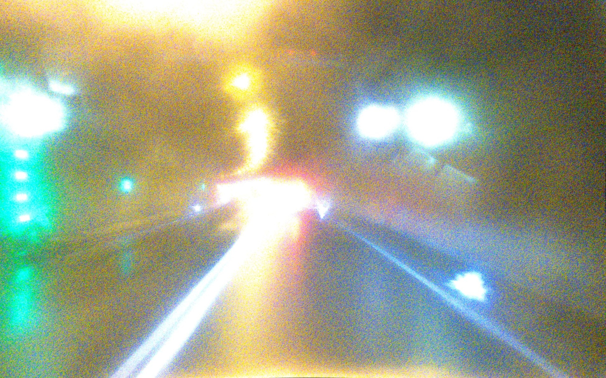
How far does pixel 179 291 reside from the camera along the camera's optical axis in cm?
748

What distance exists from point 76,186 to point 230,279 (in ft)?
30.8

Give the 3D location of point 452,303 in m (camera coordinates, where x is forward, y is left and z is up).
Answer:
(7.14, -2.02, -1.57)

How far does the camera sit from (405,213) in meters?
17.5

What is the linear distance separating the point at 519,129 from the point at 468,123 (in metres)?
2.53

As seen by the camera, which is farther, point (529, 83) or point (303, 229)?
point (303, 229)

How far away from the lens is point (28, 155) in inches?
503

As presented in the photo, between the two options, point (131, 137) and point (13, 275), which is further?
point (131, 137)

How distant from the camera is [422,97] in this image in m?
13.6

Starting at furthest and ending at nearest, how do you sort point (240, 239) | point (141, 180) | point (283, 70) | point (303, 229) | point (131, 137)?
point (303, 229)
point (141, 180)
point (131, 137)
point (283, 70)
point (240, 239)

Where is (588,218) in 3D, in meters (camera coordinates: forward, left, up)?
(6.80, -3.74, -0.42)

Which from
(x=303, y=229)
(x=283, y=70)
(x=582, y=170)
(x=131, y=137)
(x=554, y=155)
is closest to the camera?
(x=582, y=170)

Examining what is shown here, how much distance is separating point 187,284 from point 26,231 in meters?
7.38

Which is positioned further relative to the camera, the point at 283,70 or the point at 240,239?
the point at 283,70

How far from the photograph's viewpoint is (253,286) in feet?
26.8

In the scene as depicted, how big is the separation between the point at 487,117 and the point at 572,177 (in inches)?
134

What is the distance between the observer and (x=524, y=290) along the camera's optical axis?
7.02 metres

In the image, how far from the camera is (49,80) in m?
12.9

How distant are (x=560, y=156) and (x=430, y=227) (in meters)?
6.27

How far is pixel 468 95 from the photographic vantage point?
10852 mm

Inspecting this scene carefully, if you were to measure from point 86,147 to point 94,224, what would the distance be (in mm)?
2376

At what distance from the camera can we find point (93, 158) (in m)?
16.9

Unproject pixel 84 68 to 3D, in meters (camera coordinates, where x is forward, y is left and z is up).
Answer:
(14.45, 6.35, 3.19)
